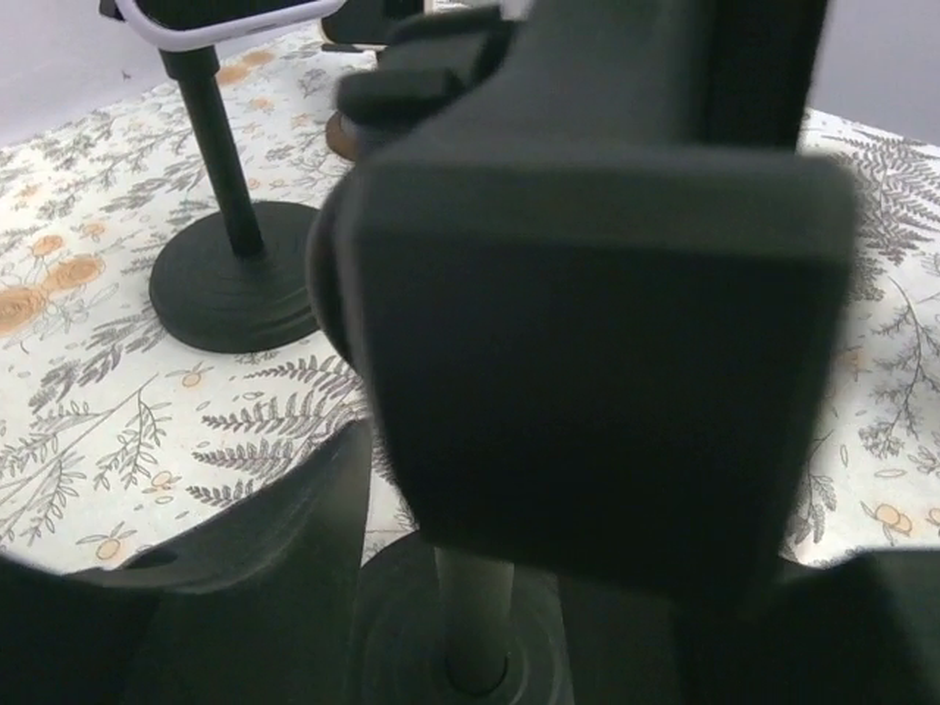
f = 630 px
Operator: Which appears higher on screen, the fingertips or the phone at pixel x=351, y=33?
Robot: the phone at pixel x=351, y=33
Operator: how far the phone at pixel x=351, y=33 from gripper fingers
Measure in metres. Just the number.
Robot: 0.351
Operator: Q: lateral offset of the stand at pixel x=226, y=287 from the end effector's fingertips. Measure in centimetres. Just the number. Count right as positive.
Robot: -12.5
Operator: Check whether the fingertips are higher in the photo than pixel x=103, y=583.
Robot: yes
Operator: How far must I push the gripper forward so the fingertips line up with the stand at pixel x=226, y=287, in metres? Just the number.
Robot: 0.158
